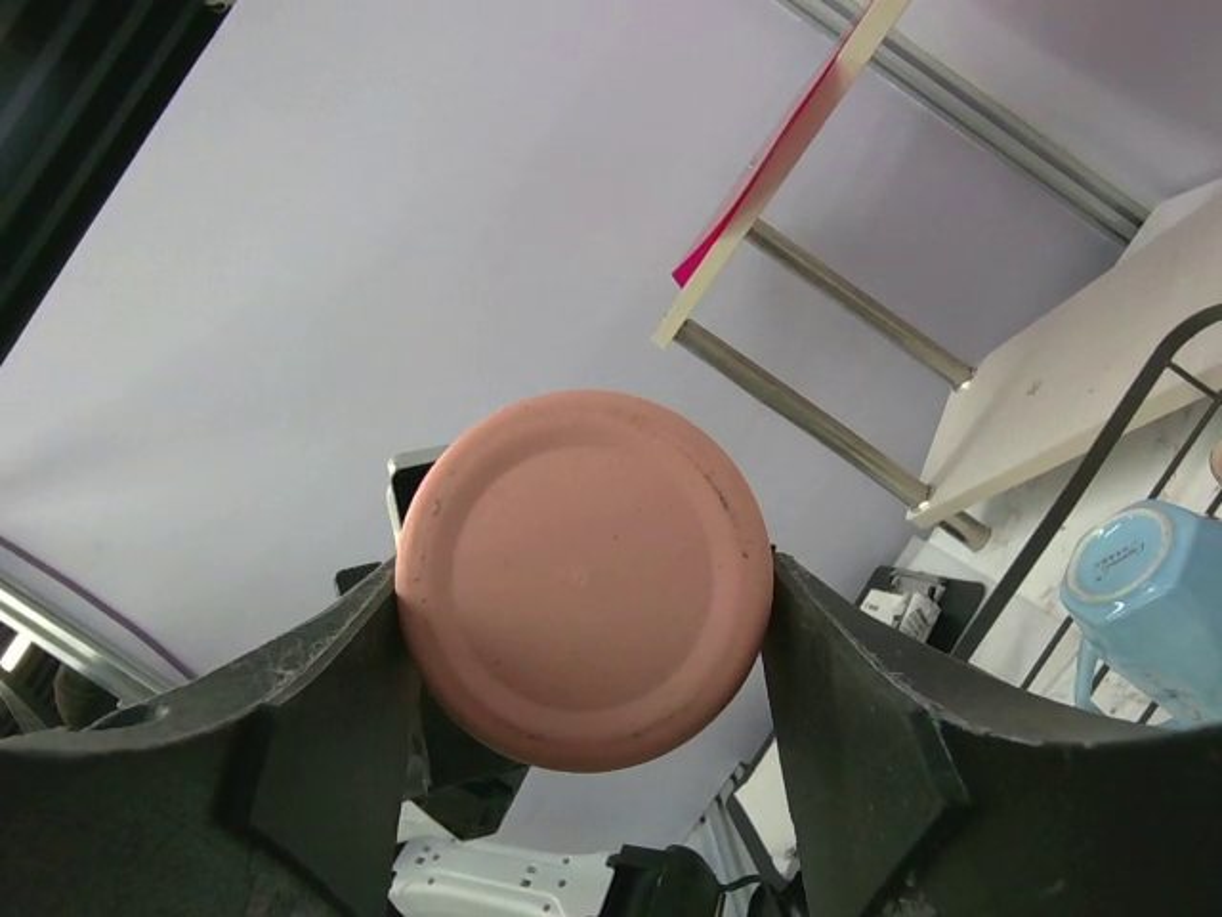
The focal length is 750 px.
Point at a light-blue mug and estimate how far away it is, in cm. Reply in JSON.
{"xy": [1142, 577], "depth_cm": 28.4}
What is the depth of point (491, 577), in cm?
12.0
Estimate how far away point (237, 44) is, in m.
0.782
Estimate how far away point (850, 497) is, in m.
0.822
